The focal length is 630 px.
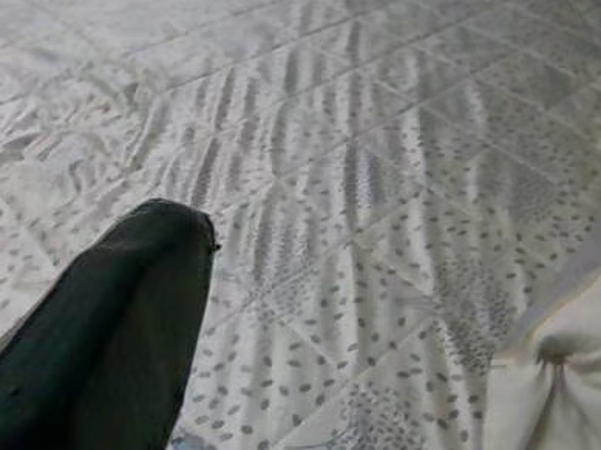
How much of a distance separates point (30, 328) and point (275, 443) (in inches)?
14.55

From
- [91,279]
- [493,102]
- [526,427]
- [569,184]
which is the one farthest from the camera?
[493,102]

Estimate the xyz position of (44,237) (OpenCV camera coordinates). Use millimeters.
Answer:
(-211, 10, 548)

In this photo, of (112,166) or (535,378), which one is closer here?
(535,378)

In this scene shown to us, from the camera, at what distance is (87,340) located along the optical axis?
0.215ft

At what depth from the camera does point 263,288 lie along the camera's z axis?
49.9cm

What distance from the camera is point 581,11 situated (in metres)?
0.810

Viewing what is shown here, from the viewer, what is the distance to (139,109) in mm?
672

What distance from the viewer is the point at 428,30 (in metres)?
0.776

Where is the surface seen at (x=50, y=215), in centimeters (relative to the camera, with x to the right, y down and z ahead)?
(-21.3, -0.9, 56.5)

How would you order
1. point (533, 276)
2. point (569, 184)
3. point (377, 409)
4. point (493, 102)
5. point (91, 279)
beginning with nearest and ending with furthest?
1. point (91, 279)
2. point (377, 409)
3. point (533, 276)
4. point (569, 184)
5. point (493, 102)

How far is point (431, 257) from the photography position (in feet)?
1.690

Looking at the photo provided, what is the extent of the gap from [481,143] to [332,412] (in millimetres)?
325

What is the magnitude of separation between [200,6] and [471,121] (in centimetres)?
40.3

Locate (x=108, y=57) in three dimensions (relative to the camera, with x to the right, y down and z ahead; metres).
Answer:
(-0.220, -0.194, 0.743)

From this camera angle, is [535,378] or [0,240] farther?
[0,240]

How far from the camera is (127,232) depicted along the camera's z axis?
8.3cm

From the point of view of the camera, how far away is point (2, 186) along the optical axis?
0.595 meters

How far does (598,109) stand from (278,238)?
39.5 centimetres

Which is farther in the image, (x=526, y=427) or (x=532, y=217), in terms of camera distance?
(x=532, y=217)

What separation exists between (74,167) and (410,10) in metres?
0.474

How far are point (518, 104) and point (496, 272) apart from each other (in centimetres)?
24.9

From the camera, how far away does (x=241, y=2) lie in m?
0.832
